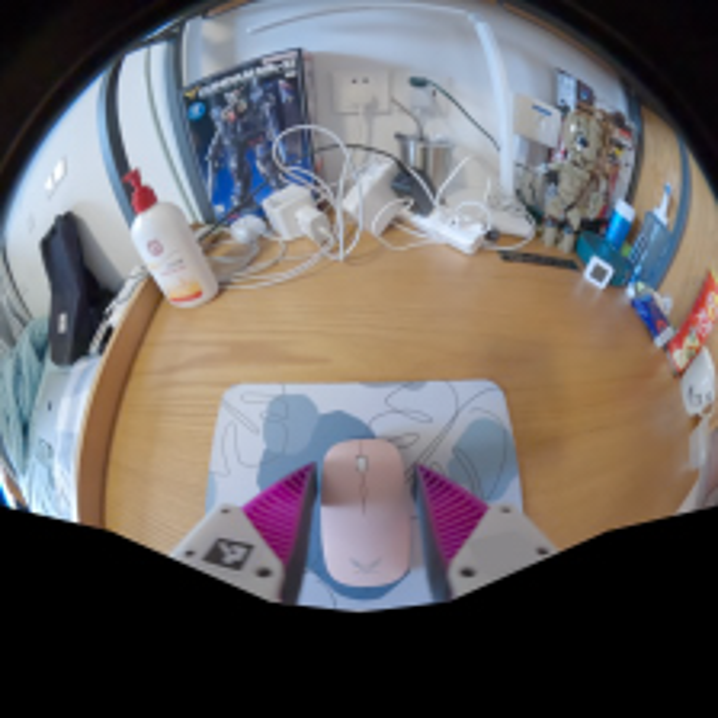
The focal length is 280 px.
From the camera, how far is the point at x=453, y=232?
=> Approximately 31.9 cm.
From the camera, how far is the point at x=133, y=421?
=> Approximately 24.1 cm.
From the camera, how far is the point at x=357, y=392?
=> Approximately 24.5 cm.
